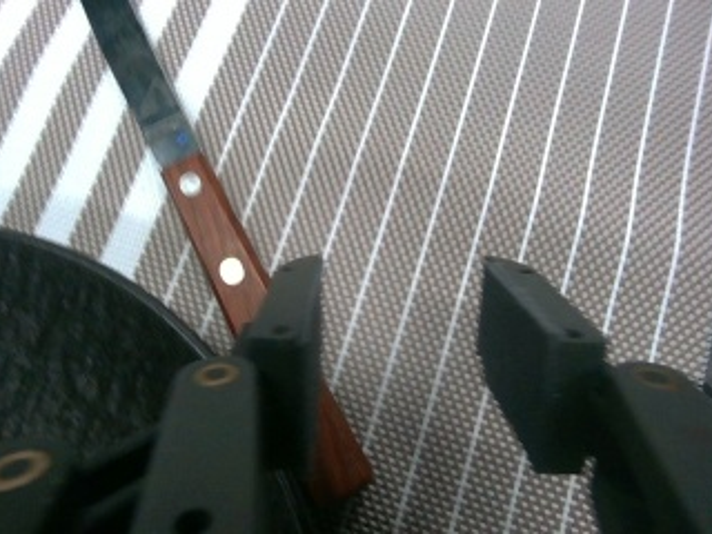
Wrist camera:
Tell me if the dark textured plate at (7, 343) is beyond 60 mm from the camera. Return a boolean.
true
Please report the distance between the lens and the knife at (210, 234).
Close to 131 mm.
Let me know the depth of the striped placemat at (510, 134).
Estimated at 137 mm.
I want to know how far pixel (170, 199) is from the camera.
Roughly 139 mm from the viewpoint.
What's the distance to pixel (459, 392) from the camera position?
123 mm or so.
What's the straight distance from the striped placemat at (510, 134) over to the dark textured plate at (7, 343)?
Close to 140 mm.
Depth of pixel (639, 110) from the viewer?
The camera is 136 mm from pixel (639, 110).
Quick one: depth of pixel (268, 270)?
Maybe 132 mm.
